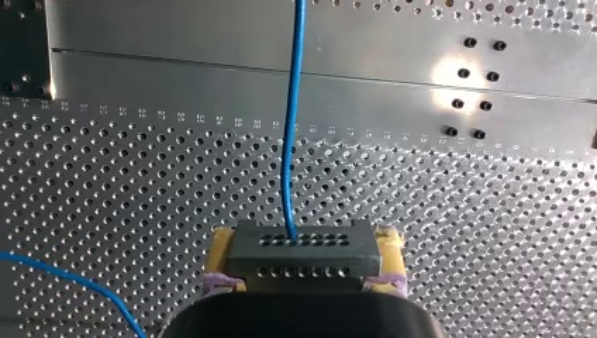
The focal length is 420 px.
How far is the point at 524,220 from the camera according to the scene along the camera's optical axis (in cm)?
44.5

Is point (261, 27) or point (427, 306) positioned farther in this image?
point (427, 306)

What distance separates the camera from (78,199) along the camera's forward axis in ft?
1.424

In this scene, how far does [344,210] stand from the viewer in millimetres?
437

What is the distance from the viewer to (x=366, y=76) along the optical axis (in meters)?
0.402

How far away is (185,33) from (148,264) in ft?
0.787

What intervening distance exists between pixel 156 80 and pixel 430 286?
35.3cm

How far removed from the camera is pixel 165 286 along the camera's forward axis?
18.36 inches

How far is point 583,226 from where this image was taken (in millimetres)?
451

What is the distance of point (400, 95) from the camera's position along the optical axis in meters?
0.407

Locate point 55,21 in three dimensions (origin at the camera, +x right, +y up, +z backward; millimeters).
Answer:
(-222, 144, -386)

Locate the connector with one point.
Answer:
(303, 258)

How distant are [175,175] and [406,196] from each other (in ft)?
0.771

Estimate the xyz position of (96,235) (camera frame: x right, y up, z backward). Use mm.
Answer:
(-213, -58, -446)

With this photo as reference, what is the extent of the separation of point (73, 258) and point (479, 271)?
17.16 inches

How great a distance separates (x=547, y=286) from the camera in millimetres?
468
